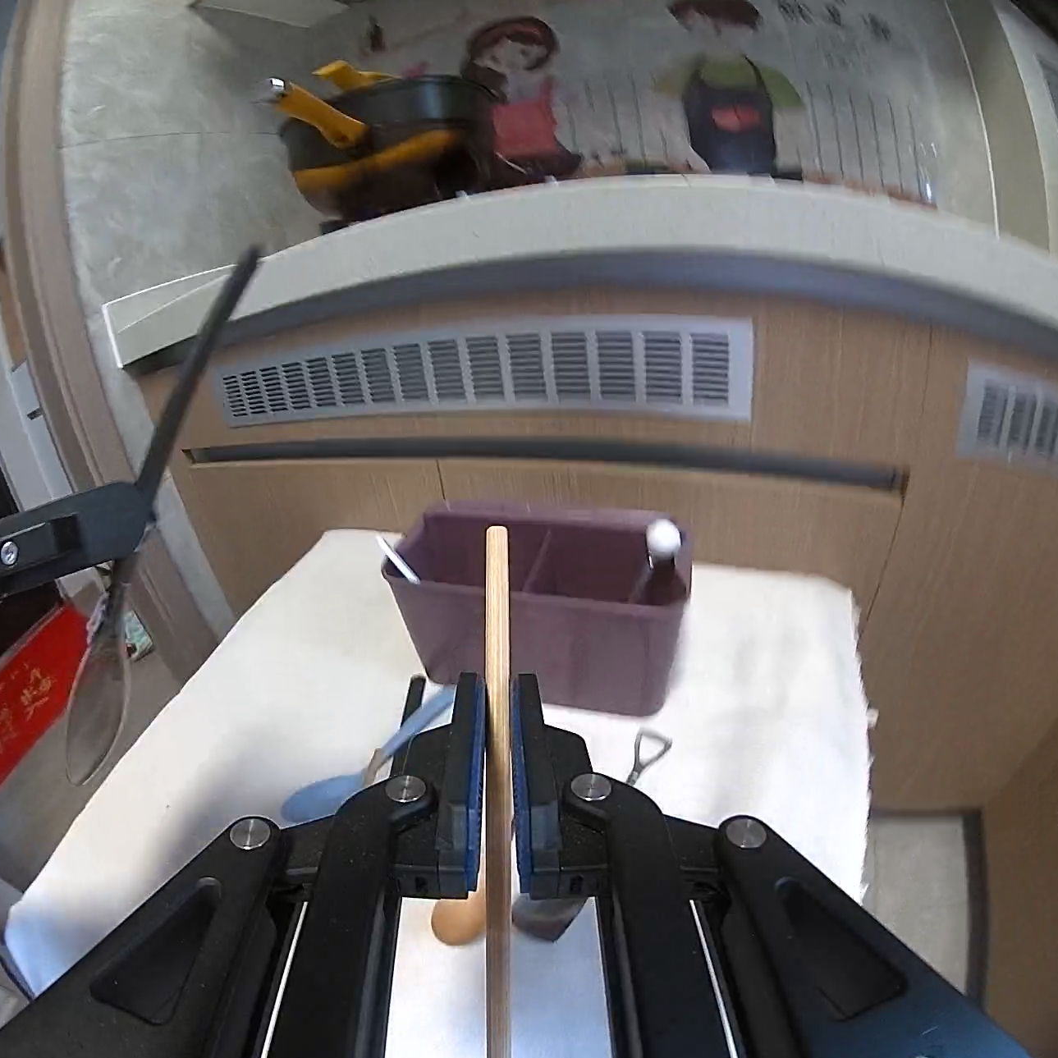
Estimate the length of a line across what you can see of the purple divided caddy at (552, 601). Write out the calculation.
Physical span ≈ 17.8 cm
Edges: (383, 577), (682, 620)
Apparent span = √((682 − 383)² + (620 − 577)²) = 302 px
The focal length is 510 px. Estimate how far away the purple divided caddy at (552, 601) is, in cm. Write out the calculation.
Depth = focal length × physical span / apparent span = 510 × 17.8 / 302 = 30.1 cm
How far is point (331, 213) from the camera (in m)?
0.57
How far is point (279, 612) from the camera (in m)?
0.47
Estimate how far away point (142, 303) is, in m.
0.55
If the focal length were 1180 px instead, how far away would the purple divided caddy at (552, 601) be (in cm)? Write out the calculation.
Depth = focal length × physical span / apparent span = 1180 × 17.8 / 302 = 69.5 cm
